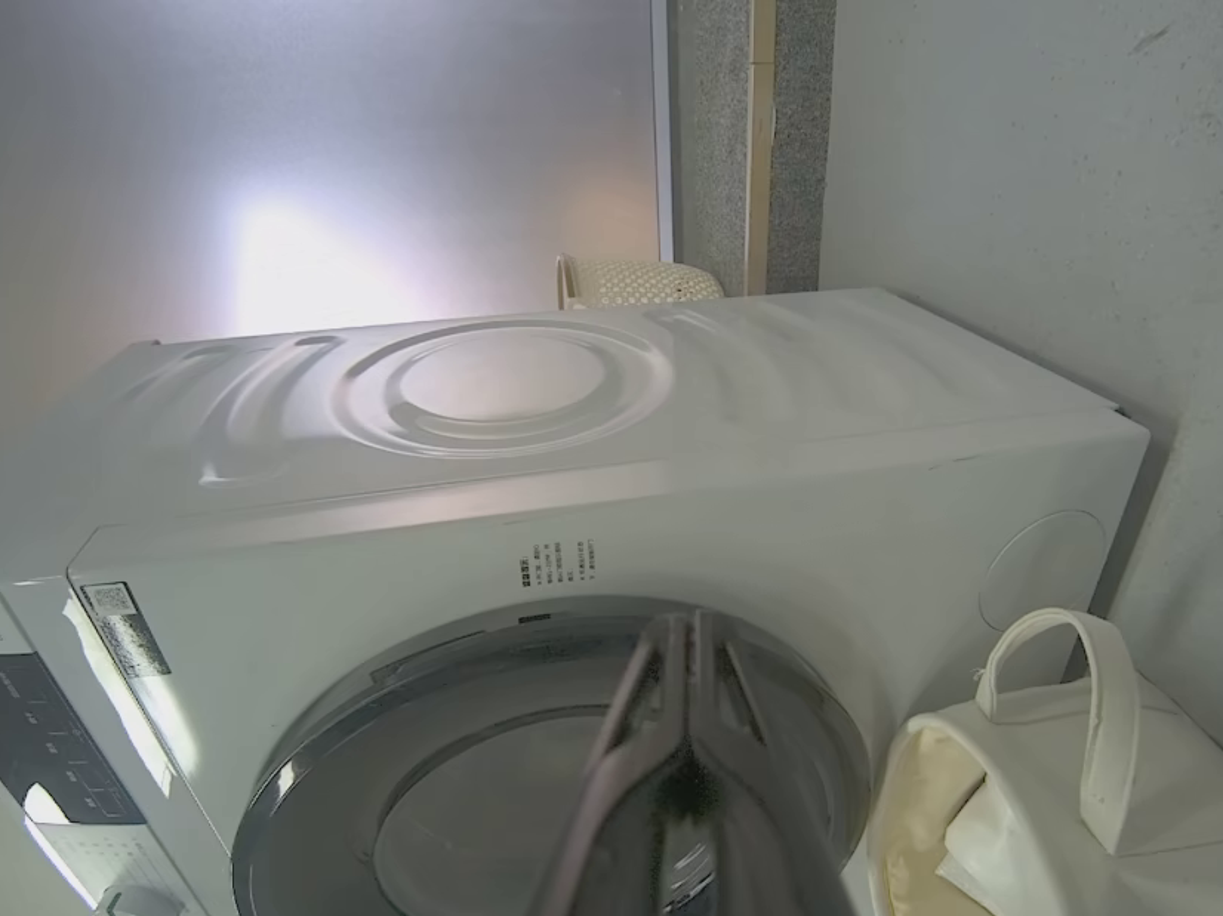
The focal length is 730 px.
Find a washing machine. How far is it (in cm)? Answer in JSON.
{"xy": [258, 616], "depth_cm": 42.9}
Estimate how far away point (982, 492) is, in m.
0.512
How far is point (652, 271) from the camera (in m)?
1.063
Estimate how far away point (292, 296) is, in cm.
117.5
